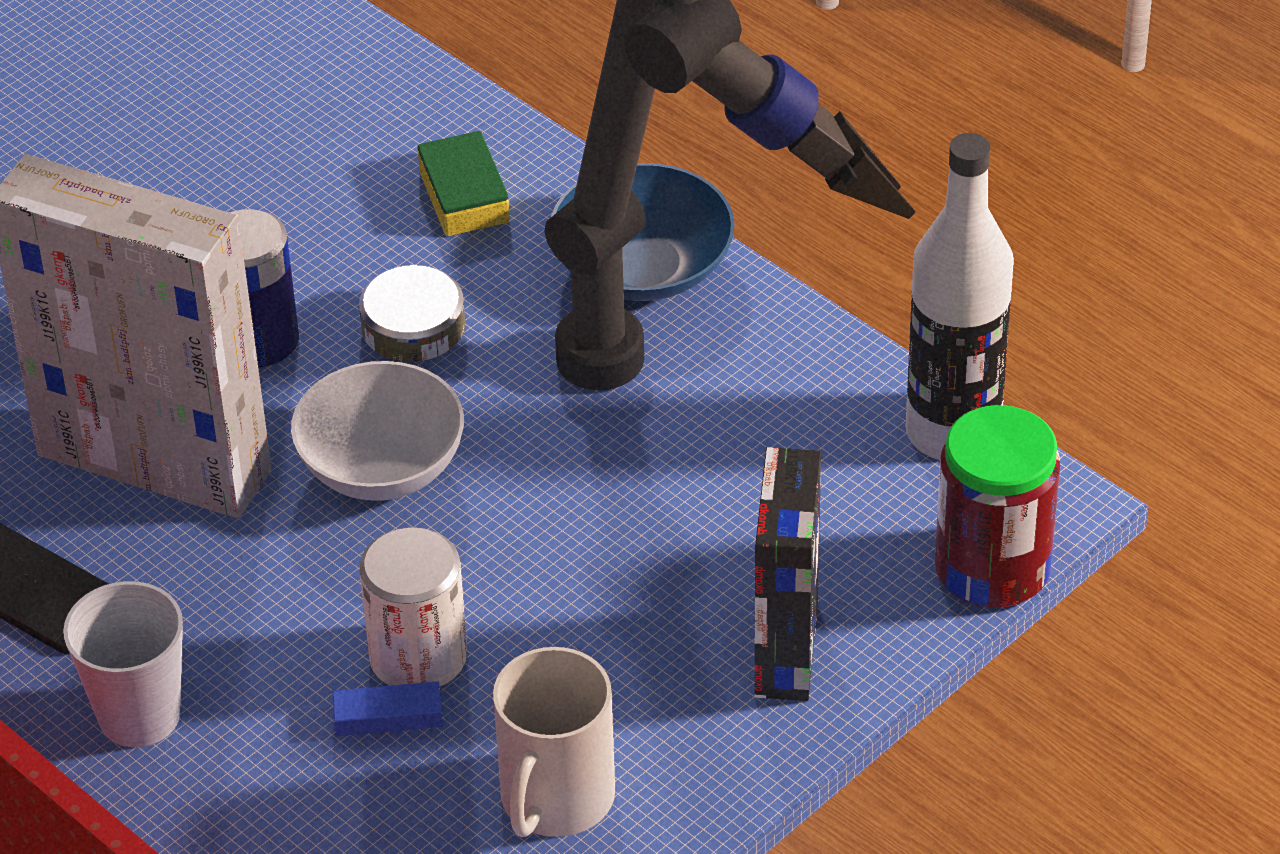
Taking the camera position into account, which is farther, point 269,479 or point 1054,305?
point 1054,305

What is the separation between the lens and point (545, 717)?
9.058ft

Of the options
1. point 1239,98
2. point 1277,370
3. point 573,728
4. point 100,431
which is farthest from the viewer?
point 1239,98

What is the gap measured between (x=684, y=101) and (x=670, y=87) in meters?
1.934

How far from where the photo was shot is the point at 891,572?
290.2 centimetres

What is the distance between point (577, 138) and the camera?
3251 millimetres

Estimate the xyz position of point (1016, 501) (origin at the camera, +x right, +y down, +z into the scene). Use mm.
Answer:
(278, 55, 2785)

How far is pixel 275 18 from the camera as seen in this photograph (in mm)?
3368

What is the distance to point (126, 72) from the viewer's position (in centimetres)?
332.2

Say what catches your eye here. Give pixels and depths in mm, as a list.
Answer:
- cup (129,659): 2818 mm
- jar (997,506): 2786 mm

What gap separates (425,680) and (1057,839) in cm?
108.0

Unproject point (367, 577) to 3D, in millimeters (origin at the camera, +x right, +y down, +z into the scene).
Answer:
(-199, 110, 2763)

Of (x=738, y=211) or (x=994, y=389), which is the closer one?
(x=994, y=389)

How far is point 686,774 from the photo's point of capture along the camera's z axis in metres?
2.771

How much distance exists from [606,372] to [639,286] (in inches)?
4.83

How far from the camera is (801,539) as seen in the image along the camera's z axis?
2696 millimetres

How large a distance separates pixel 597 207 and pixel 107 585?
0.476 m

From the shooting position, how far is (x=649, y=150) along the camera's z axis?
4409 millimetres
